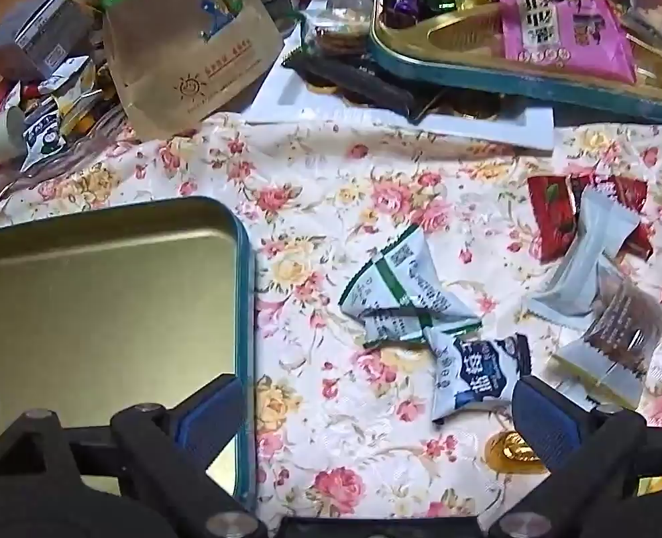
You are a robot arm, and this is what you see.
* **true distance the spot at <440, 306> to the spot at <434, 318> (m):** 0.012
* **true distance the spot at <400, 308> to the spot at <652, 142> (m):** 0.245
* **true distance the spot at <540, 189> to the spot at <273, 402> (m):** 0.223
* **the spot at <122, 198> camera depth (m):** 0.377
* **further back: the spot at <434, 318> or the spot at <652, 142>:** spot at <652, 142>
